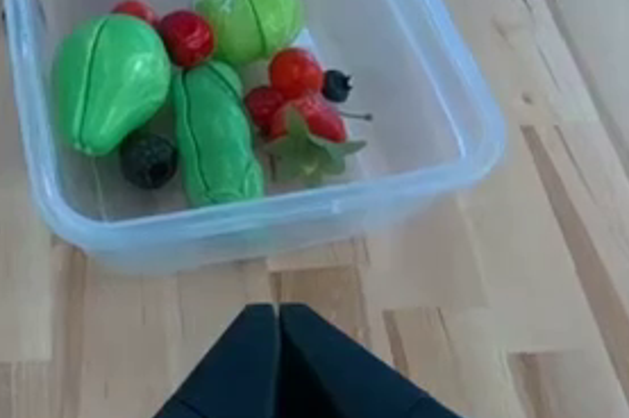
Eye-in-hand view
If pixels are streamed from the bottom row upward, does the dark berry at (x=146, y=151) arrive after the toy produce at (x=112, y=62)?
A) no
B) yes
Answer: A
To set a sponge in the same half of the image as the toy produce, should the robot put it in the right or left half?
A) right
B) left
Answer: B
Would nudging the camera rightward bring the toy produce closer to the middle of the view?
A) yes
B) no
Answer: B
